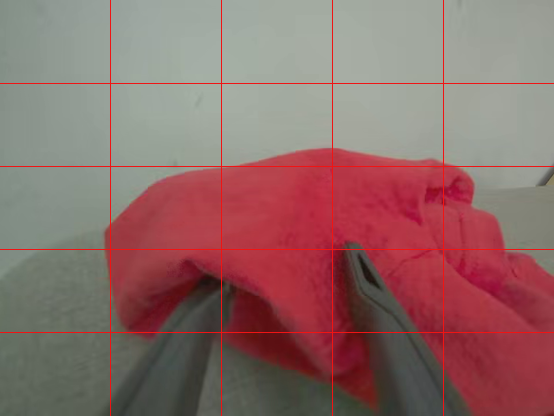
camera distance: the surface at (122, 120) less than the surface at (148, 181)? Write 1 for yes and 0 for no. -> 1
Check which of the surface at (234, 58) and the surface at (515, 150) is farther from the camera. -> the surface at (515, 150)
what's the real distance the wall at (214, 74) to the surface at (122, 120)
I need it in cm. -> roughly 12.0 centimetres
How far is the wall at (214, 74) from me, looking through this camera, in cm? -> roughly 35.0 centimetres
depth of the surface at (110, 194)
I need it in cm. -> roughly 39.3 centimetres
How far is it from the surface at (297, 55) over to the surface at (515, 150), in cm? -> roughly 66.4 centimetres
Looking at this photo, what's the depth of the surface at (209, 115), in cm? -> roughly 37.6 centimetres
